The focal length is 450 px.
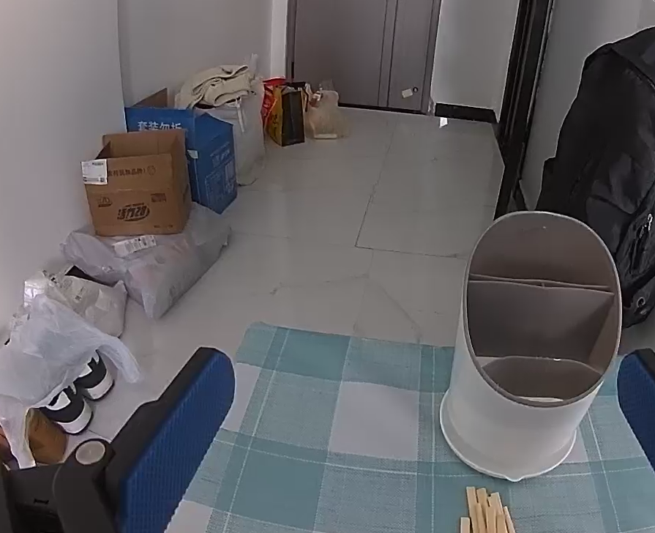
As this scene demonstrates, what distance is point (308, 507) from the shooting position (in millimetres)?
292

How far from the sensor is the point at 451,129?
220.3cm

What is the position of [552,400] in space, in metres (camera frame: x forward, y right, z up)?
(0.254, 0.139, -0.089)

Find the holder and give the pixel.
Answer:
(531, 351)

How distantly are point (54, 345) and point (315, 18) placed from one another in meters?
2.158

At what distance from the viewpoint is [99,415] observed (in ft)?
2.646

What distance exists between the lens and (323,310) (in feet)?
3.578

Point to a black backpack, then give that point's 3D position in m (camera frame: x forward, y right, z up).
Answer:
(630, 161), at (0.408, 0.331, 0.114)

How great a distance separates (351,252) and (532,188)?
2.084ft

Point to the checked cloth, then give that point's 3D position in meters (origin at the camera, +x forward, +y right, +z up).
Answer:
(308, 461), at (0.324, -0.020, -0.149)

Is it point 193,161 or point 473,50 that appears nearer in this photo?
point 193,161

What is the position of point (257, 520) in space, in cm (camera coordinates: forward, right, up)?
(28.3, -5.8, -17.8)

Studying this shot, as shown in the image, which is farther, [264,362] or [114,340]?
[114,340]

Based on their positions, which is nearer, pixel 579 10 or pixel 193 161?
pixel 579 10

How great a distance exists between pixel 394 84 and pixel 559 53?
4.552 feet

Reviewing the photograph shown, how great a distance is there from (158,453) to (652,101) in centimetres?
52.9

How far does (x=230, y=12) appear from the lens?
1744 millimetres

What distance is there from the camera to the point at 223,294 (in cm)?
112.8

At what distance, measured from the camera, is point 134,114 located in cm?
121.5

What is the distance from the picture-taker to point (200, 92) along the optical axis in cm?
135.1
